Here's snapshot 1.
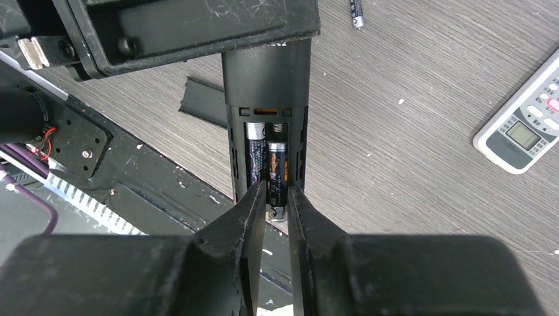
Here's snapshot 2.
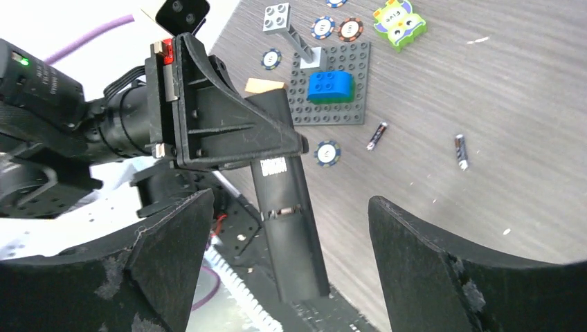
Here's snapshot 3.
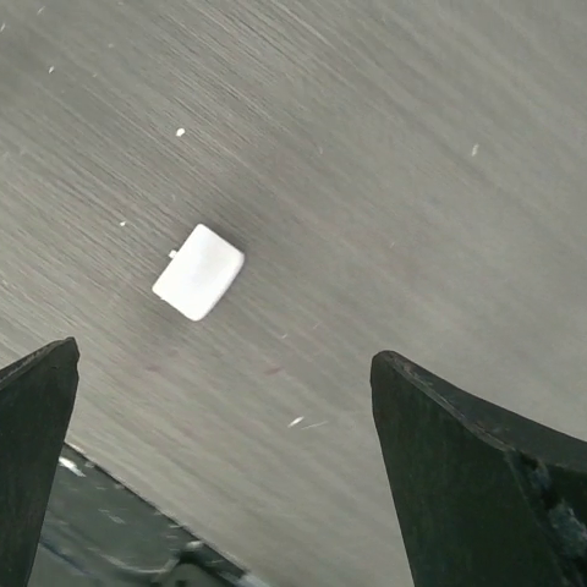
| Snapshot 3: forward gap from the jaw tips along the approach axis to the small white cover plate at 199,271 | 12.6 centimeters |
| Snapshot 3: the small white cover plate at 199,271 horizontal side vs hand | left |
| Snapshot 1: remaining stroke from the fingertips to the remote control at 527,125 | 10.5 centimeters |
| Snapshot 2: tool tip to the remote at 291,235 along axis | 1.6 centimeters |
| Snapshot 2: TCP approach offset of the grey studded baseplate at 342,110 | 26.0 centimeters |
